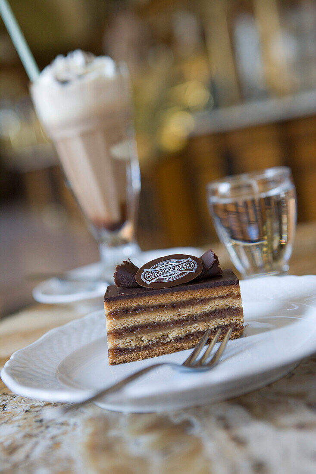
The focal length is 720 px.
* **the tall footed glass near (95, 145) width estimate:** 73 mm.
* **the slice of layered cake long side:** 89 mm.
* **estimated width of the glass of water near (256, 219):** 66 mm.
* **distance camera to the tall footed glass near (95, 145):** 683 mm.
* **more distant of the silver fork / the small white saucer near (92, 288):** The small white saucer.
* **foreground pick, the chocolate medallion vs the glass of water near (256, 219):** The chocolate medallion.
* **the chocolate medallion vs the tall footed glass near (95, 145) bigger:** The tall footed glass.
